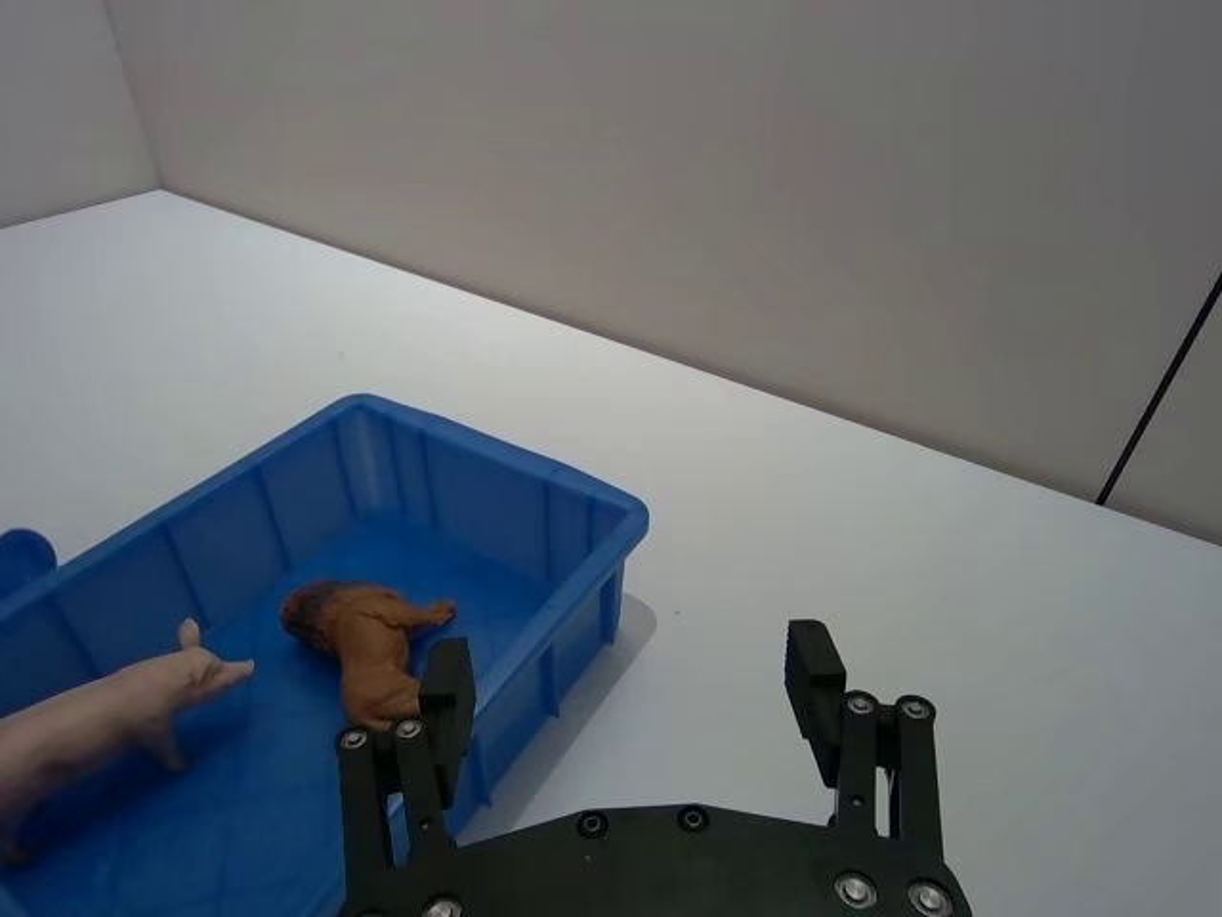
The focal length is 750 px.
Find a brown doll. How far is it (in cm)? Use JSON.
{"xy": [363, 621], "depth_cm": 31.5}
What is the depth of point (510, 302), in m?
0.65
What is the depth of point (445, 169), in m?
0.61
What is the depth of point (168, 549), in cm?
31.3
